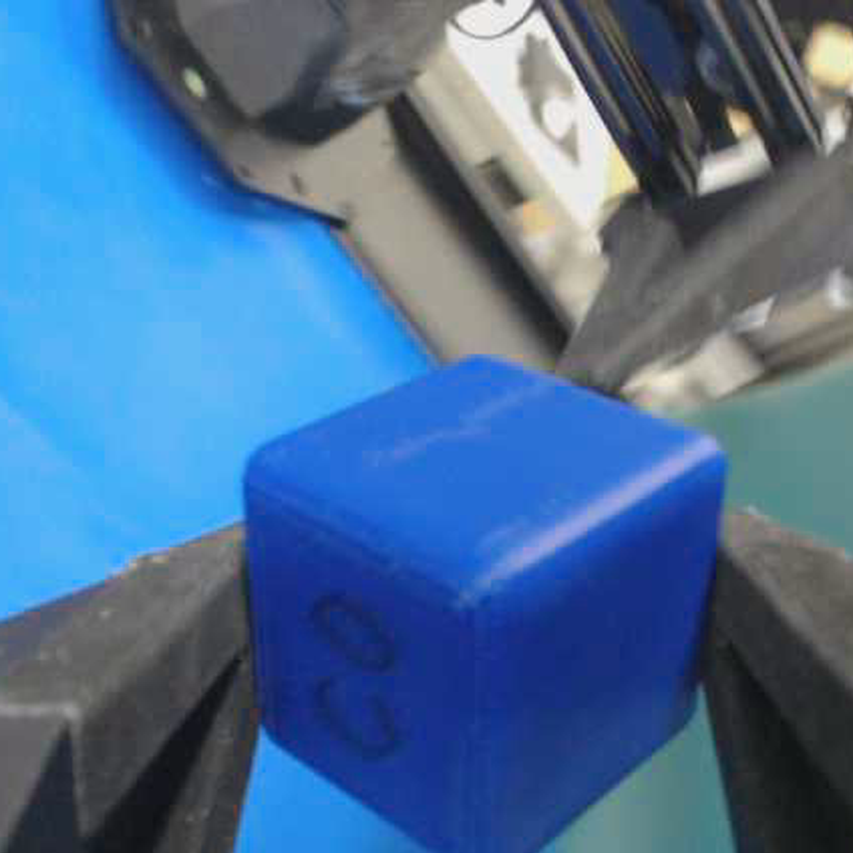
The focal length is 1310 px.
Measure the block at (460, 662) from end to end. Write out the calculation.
Actual size ≈ 5.8 cm
Edge pixels: (435, 851), (500, 363)
Size in the image = √((500 - 435)² + (851 - 363)²) = 492 px
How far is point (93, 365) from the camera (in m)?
0.519
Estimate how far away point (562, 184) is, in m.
1.080
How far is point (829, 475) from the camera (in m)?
0.763
